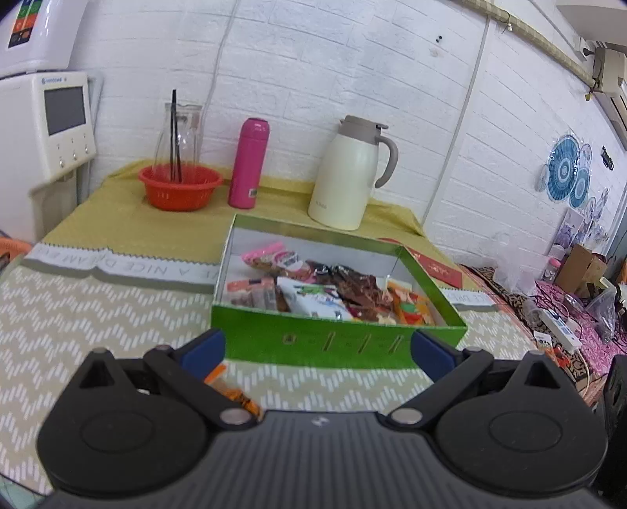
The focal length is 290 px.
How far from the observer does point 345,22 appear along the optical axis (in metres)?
0.519

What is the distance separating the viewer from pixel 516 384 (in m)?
0.065

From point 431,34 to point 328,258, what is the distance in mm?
670

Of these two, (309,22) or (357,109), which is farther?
(357,109)

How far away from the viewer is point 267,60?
1.762 feet

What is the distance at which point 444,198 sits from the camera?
0.833 m

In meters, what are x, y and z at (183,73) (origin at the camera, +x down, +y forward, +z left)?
(-0.418, 0.501, 0.313)

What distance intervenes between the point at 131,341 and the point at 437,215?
856 millimetres

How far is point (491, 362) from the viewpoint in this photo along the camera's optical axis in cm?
8.2

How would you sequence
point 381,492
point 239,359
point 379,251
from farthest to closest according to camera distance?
1. point 379,251
2. point 239,359
3. point 381,492

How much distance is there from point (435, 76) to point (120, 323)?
2.800 feet

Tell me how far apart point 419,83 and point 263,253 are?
621mm

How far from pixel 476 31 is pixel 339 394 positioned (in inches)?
37.94

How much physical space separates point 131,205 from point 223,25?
1.456ft

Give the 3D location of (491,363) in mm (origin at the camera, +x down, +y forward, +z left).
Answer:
(34, 82, -56)

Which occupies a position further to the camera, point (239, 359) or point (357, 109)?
point (357, 109)

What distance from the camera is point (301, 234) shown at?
1.417ft

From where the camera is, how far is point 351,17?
515mm

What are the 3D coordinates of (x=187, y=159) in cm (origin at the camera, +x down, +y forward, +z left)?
(-20.0, 50.9, 26.7)

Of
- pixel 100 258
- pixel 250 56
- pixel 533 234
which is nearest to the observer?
pixel 100 258

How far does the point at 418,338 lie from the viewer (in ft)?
0.435

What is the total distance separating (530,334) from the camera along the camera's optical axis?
2.062ft
